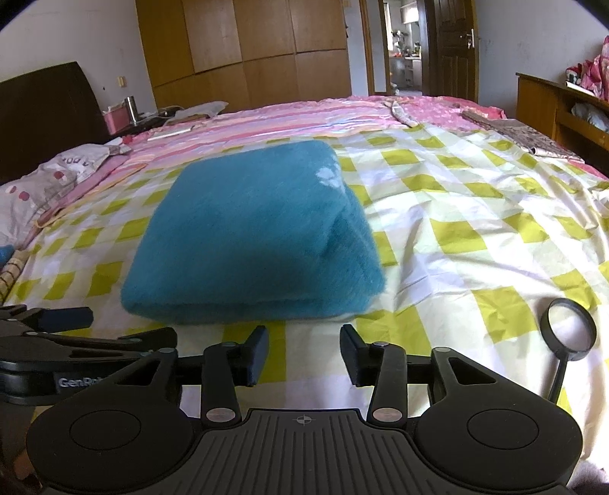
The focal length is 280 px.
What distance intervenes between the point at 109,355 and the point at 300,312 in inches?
5.63

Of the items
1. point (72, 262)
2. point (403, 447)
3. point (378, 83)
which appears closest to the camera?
point (403, 447)

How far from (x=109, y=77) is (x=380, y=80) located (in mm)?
3177

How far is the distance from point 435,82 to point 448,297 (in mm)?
3315

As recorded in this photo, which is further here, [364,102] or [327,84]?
[327,84]

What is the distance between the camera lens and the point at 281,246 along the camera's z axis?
217 mm

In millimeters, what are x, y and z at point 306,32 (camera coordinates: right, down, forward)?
(9, -1780, 1663)

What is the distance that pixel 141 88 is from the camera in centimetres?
170.6

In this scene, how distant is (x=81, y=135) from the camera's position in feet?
3.300

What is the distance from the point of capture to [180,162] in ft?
2.161

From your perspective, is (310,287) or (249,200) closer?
(310,287)

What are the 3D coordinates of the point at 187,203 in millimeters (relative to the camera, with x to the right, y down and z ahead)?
(-119, -60, 264)

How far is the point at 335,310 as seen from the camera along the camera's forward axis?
0.215m

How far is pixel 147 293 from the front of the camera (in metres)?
0.199

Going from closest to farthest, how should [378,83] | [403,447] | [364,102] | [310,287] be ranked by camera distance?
1. [403,447]
2. [310,287]
3. [364,102]
4. [378,83]

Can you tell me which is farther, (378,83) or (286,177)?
(378,83)

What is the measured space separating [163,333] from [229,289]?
0.192ft

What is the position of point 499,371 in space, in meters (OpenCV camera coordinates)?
(0.140, 0.078, 0.160)

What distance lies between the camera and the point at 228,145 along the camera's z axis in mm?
679

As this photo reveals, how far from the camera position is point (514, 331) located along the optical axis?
18.0cm

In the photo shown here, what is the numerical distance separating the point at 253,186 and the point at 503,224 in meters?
0.295

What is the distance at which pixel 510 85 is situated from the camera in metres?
1.387

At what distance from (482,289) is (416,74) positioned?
542.7cm
